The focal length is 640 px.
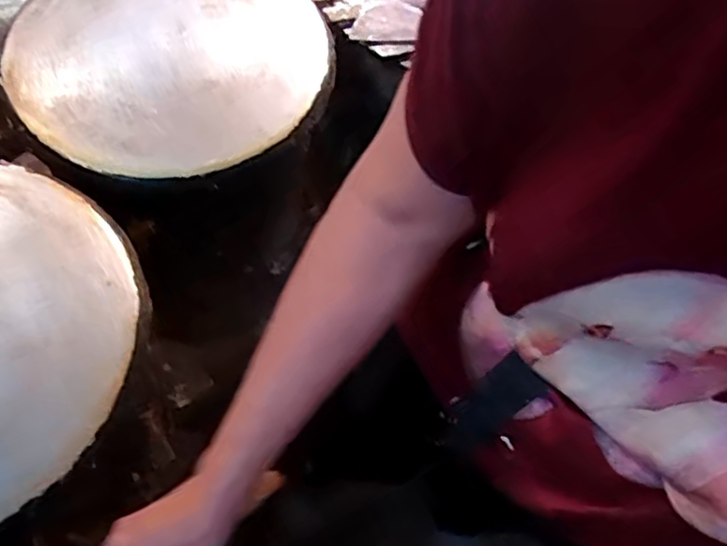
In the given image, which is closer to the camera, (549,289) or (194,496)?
(549,289)

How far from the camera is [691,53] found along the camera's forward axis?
22.8 cm

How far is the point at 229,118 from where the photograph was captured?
2.317ft

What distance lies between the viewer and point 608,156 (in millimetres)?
276

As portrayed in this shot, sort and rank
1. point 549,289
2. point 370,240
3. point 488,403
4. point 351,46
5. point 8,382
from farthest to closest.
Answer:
point 351,46
point 8,382
point 488,403
point 370,240
point 549,289

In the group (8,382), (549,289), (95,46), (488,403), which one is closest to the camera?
(549,289)

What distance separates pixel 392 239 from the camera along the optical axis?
426 mm

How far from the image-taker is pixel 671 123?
0.811 feet

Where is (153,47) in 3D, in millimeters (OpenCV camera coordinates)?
(-251, -268, 726)

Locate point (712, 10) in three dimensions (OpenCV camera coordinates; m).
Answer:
(0.105, -0.081, 0.215)

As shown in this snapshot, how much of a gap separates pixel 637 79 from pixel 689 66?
0.066 feet

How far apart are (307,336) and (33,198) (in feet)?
1.247

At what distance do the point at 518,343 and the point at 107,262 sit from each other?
41.6 cm

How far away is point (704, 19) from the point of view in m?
0.218

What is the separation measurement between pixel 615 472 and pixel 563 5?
0.286 meters

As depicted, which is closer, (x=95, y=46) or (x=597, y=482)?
(x=597, y=482)

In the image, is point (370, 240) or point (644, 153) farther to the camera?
point (370, 240)

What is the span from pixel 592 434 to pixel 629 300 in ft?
0.476

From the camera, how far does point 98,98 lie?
67.9 centimetres

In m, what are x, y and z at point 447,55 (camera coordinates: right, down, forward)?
(0.038, -0.103, 0.312)

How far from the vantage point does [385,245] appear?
427 mm

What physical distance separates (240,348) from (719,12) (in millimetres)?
947

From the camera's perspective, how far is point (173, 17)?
75.5 cm
